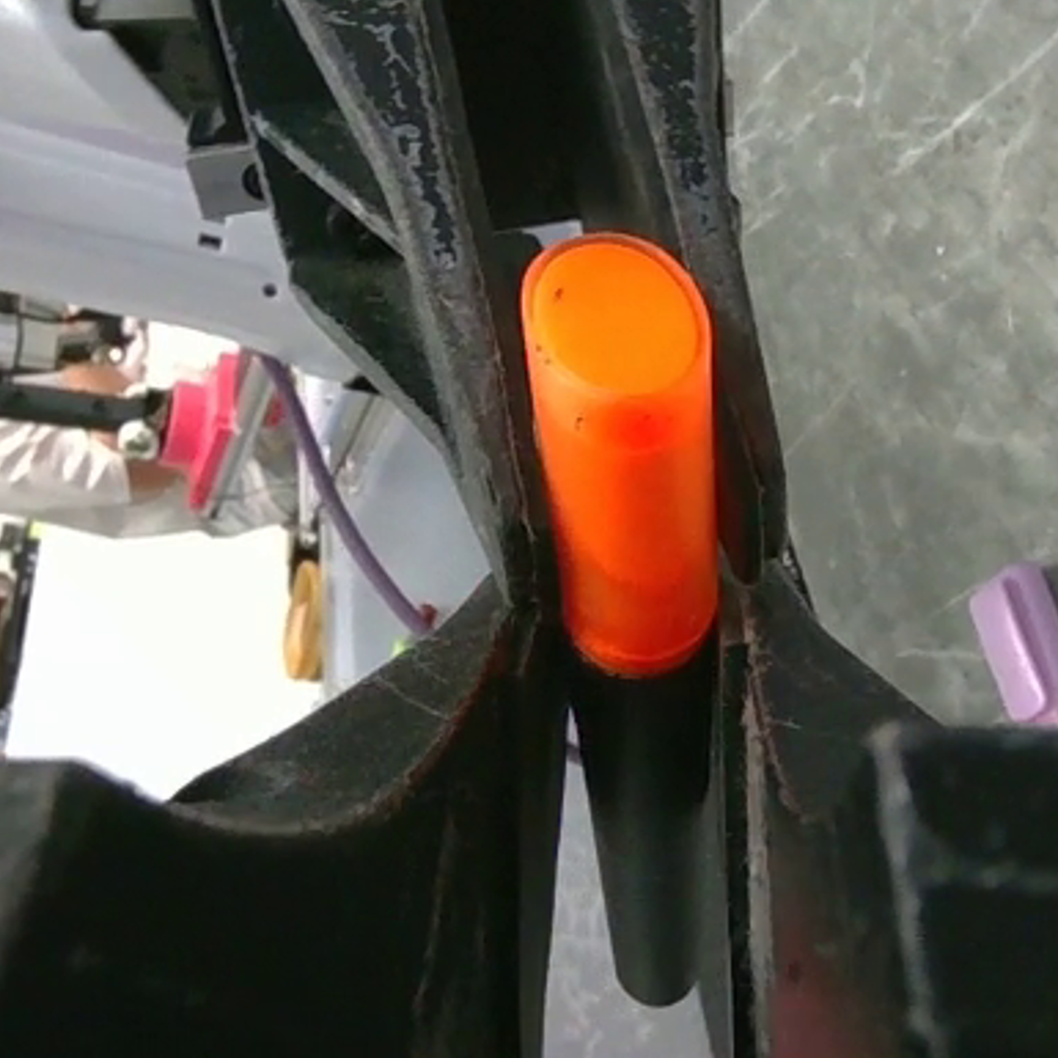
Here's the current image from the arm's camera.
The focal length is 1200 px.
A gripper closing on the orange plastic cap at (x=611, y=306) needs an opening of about 15 mm.
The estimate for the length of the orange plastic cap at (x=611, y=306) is 41 mm.
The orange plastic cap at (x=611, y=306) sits 99 mm from the camera.
